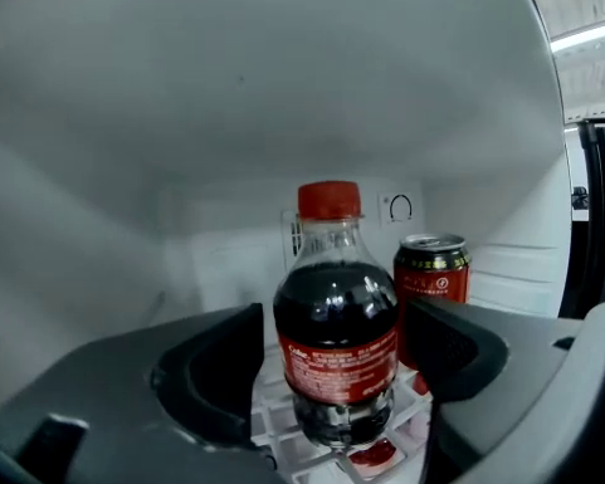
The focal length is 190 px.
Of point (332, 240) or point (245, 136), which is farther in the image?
point (332, 240)

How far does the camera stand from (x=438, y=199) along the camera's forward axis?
23.0 cm

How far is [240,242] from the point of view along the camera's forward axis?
185 mm

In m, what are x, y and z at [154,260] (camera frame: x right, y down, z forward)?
(-0.124, 0.019, 0.143)

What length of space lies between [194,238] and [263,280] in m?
0.08

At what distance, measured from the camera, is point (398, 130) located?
78 mm

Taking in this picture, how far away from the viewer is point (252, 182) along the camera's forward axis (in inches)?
6.68

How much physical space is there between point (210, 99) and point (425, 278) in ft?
0.50

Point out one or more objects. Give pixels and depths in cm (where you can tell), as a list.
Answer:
- cola bottle (335, 298)
- red can (432, 274): 11.3 cm
- white wire shelf (299, 464)

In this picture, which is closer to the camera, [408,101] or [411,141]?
[408,101]

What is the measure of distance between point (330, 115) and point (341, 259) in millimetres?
72

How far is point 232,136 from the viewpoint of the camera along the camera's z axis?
7.8cm

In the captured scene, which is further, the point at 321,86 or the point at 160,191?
the point at 160,191

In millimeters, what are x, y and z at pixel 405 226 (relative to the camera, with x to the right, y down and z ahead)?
(146, -18, 246)

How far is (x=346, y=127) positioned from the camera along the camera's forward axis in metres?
0.08

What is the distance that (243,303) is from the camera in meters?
0.19

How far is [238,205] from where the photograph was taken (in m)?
0.18

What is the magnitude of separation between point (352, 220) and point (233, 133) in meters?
0.07
